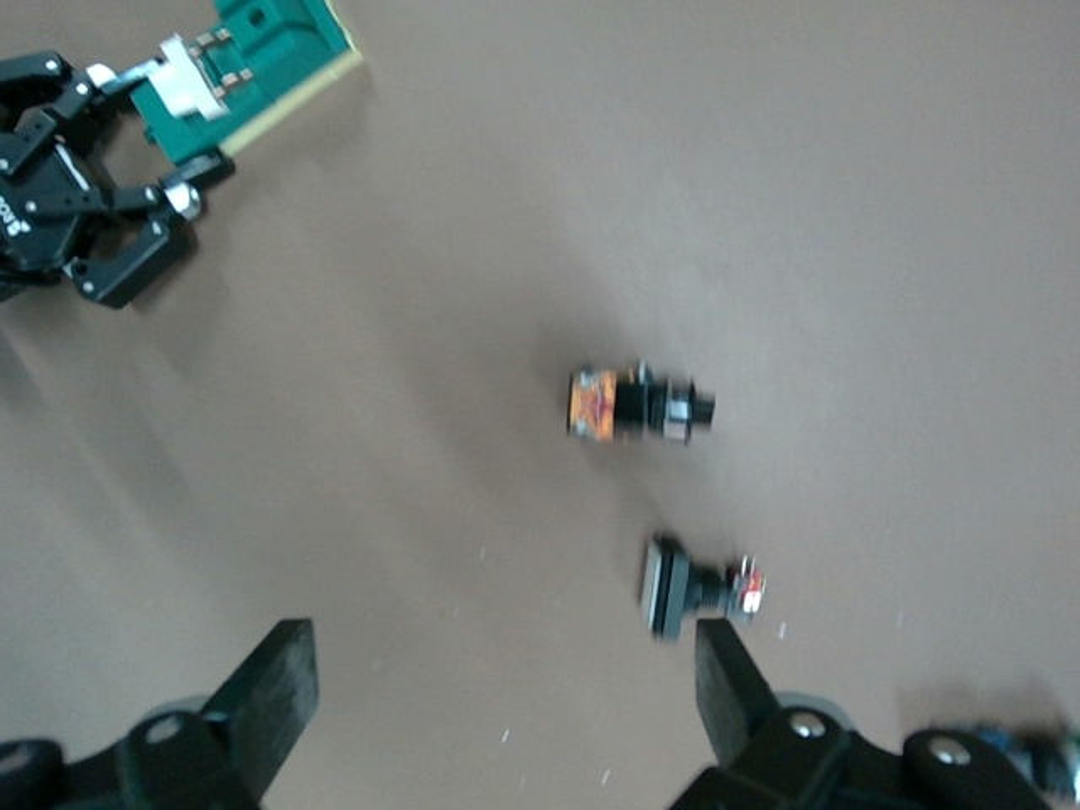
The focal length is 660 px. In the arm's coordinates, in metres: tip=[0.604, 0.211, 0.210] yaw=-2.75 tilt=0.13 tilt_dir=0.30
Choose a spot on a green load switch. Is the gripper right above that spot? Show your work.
Green load switch: at (223, 85)
Where the gripper would land: (571, 468)
Gap right in the picture ≈ -0.179 m
Gap up in the picture ≈ 0.213 m
Picture right, in the arm's axes = (cos(yaw), sin(yaw)) = (cos(-2.75), sin(-2.75)) = (-0.924, -0.382)
Picture up, in the arm's axes = (-sin(yaw), cos(yaw)) = (0.382, -0.924)
Move = gap right · picture right + gap up · picture up = -0.179 · (-0.924, -0.382) + 0.213 · (0.382, -0.924) = (0.247, -0.128) m
Goal = tip + move = (0.604, 0.211) + (0.247, -0.128) = (0.851, 0.083) m
Distance to move = √(0.247² + (-0.128)²) = 0.278 m
Lined up (within 0.02 m)? 0.278 ≥ 0.02, so no
